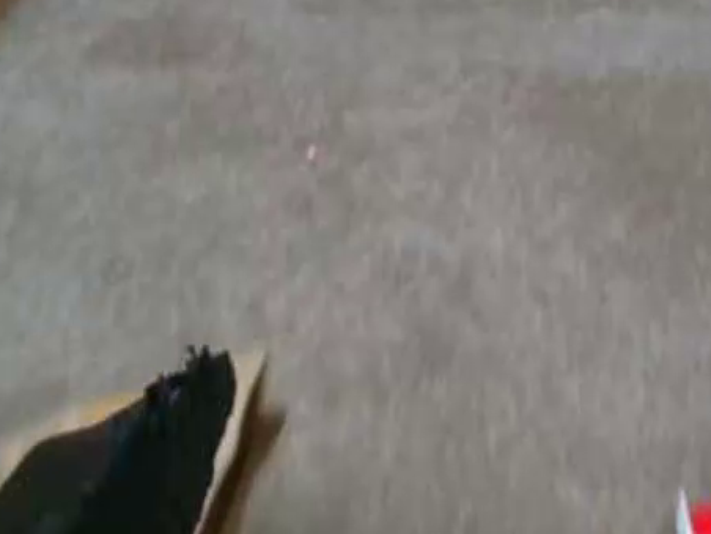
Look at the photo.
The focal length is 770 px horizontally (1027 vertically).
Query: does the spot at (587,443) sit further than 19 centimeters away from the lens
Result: yes
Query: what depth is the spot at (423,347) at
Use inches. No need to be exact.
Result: 14 inches
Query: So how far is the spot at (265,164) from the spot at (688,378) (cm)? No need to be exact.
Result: 25 centimeters
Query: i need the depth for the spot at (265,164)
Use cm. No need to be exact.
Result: 45 centimeters
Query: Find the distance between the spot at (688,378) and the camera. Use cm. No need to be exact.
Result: 30 centimeters
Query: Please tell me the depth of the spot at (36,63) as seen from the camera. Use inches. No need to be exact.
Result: 23 inches
